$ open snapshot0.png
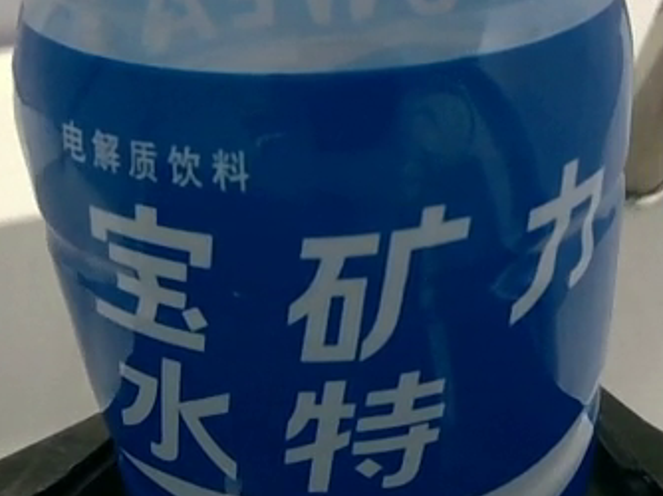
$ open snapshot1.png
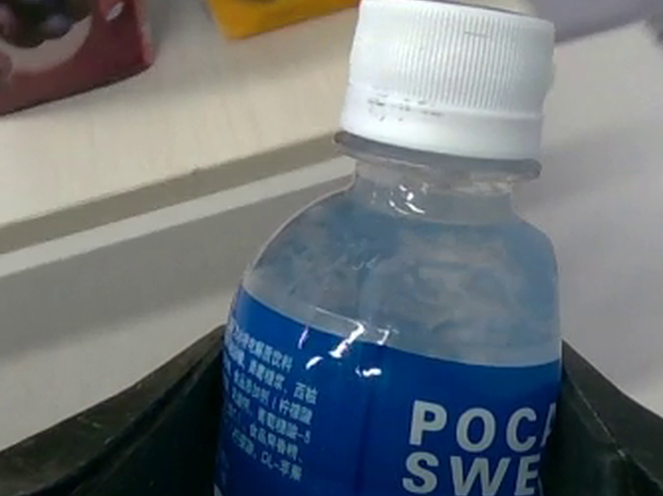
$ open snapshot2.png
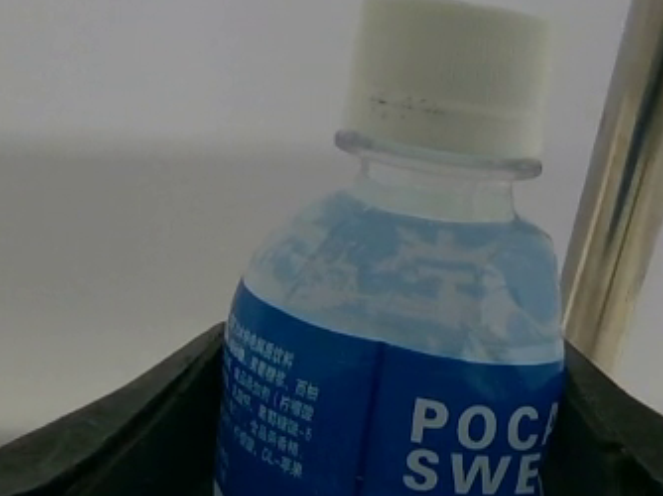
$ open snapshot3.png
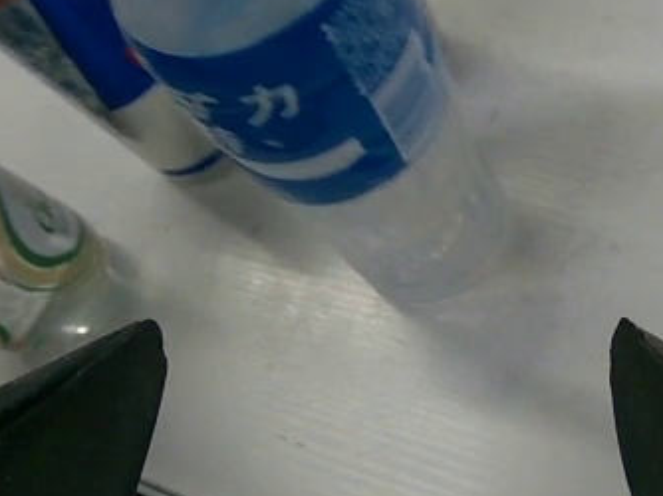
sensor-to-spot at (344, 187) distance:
8.0 in.
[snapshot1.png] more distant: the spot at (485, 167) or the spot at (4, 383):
The spot at (4, 383).
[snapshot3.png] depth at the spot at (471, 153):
9.5 in.
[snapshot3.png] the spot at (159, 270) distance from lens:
13.6 in.
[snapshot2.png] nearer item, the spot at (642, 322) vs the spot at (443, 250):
The spot at (443, 250).
